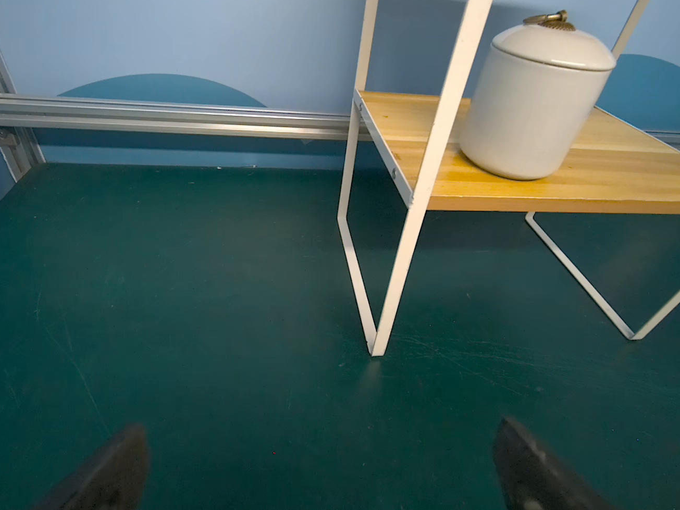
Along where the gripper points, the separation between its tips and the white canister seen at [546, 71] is 16.1 centimeters.
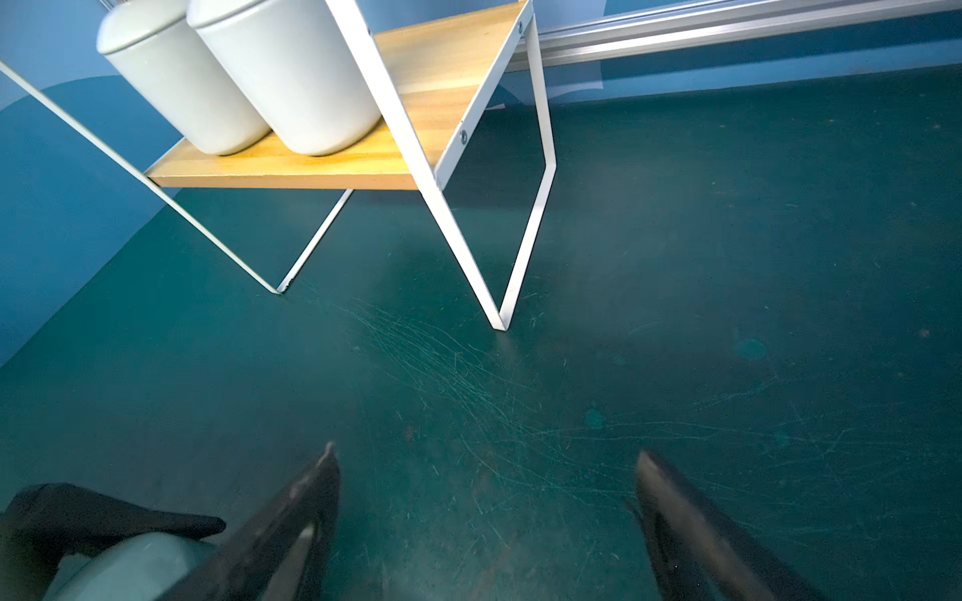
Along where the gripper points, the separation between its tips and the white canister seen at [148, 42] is 18.7 centimeters.
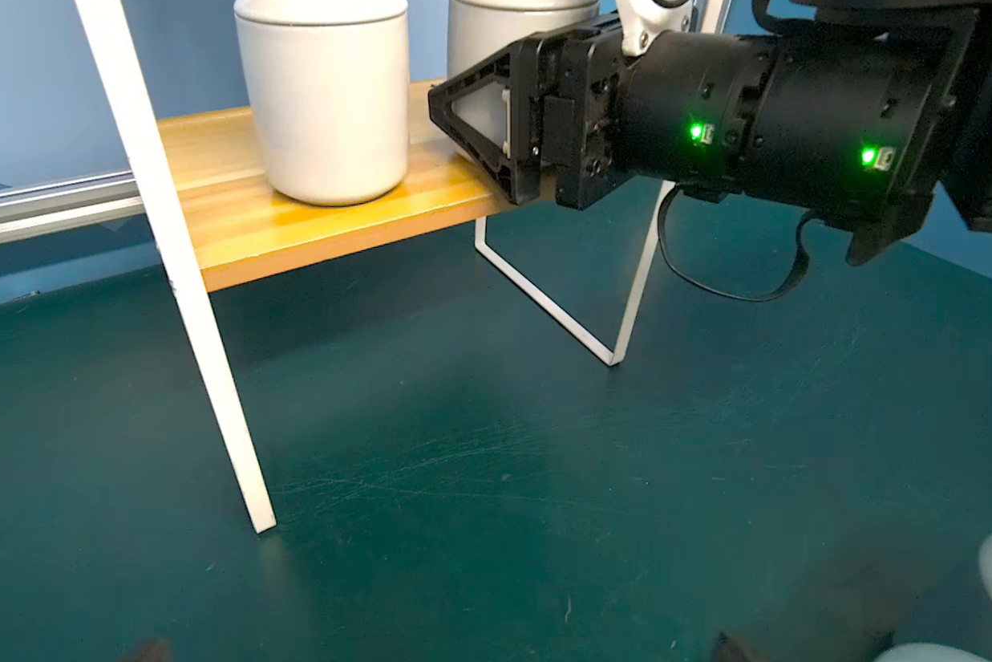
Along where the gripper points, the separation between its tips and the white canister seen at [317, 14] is 17.7 centimeters.
